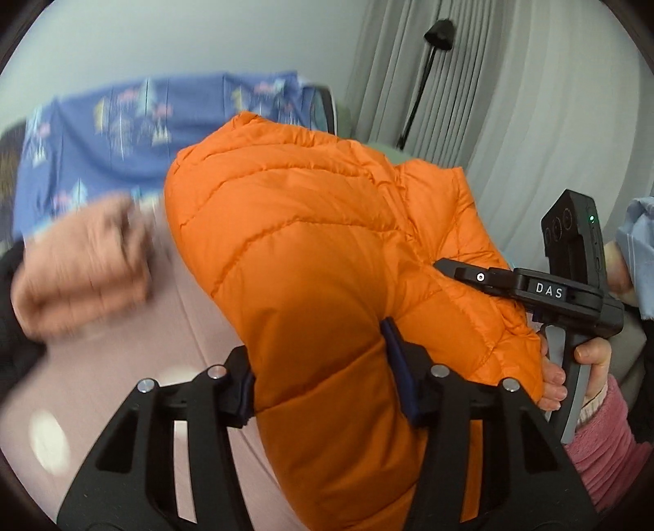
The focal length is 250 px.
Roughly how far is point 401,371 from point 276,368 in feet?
0.148

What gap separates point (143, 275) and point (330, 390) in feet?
0.864

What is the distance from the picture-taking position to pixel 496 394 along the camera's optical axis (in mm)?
64

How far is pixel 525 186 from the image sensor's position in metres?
0.741

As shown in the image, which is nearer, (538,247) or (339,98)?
(538,247)

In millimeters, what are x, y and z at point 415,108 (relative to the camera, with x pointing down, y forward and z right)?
(-765, 1043, 442)

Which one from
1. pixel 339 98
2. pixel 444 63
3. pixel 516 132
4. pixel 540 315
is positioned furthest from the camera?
pixel 339 98

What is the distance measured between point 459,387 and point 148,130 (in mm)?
1067

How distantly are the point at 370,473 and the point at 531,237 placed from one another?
1.071 m

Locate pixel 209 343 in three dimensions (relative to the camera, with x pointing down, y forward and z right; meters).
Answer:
(0.084, 0.228, -0.120)

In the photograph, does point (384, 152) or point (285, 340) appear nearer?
point (285, 340)

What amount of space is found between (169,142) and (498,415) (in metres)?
1.055

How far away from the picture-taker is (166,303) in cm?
25.3

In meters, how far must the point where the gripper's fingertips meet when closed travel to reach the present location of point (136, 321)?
0.240

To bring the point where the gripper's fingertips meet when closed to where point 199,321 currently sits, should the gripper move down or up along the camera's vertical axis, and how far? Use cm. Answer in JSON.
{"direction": "down", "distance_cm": 3.1}

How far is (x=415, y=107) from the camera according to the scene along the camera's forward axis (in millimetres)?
1037

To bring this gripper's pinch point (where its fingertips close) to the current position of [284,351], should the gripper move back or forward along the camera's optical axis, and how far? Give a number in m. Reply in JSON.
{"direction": "back", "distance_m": 0.048}

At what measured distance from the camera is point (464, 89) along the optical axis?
788mm

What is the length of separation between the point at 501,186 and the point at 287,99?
1.002 metres

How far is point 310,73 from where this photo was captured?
3.630 feet

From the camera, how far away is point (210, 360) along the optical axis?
21.4 centimetres

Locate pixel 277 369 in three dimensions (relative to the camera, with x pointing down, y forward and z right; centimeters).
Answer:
(3.7, 8.0, -1.7)

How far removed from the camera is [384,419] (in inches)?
3.18

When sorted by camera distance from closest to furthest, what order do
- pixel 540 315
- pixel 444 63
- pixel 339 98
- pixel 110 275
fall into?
1. pixel 540 315
2. pixel 110 275
3. pixel 444 63
4. pixel 339 98

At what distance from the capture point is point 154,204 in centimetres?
58.0

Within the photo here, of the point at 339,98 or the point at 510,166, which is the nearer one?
the point at 510,166

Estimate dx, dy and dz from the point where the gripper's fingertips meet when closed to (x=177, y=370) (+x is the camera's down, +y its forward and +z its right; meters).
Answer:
(0.071, 0.066, -0.145)
